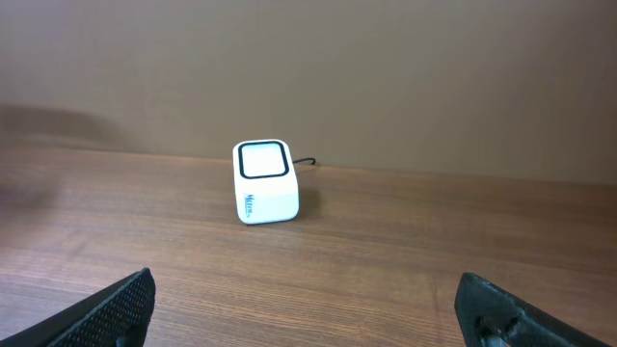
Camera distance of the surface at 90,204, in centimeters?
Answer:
51.0
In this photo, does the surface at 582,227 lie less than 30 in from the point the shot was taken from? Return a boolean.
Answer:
True
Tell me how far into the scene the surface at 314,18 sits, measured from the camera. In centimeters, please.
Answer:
52.8
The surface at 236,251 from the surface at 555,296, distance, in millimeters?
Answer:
363
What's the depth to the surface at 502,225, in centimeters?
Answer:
44.6
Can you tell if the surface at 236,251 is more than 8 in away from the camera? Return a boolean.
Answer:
True
